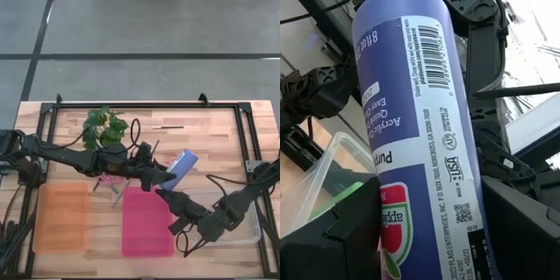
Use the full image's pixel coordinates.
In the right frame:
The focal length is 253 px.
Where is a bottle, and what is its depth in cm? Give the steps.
Pixel: (418, 116)
Opposite edges: (370, 147), (473, 134)
Apparent span = sqrt((473 - 370)^2 + (147 - 134)^2) = 104 px
Real span: about 3.9 cm
Distance = focal length * real span / apparent span = 253 * 3.9 / 104 = 9.5 cm
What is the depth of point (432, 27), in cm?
9.7
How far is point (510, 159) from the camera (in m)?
0.23
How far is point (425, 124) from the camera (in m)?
0.09
